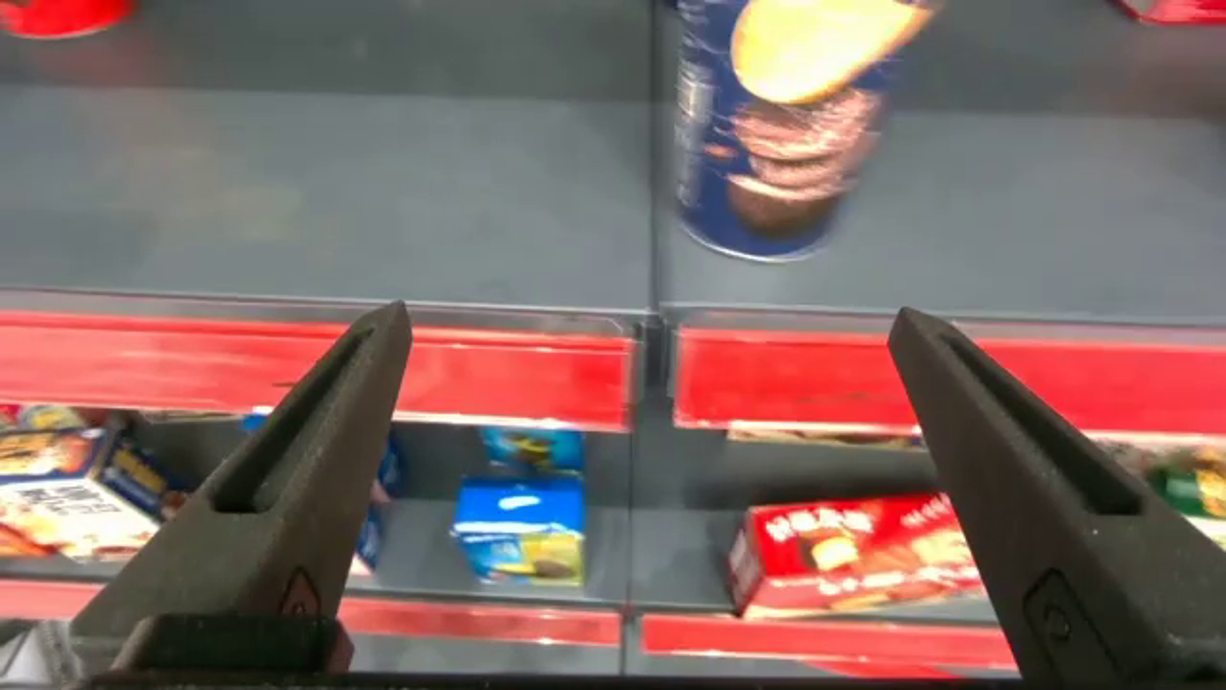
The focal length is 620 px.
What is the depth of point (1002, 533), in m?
0.09
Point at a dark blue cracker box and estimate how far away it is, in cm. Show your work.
Location: (543, 451)
Endpoints: (488, 448), (582, 453)
Apparent size = sqrt((582 - 488)^2 + (453 - 448)^2) = 94 px
Physical size: about 8.8 cm
Depth = focal length * physical size / apparent size = 620 * 8.8 / 94 = 58.0 cm
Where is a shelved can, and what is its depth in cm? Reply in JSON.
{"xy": [790, 60], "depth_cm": 19.8}
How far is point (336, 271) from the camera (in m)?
0.25
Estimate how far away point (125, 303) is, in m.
0.24
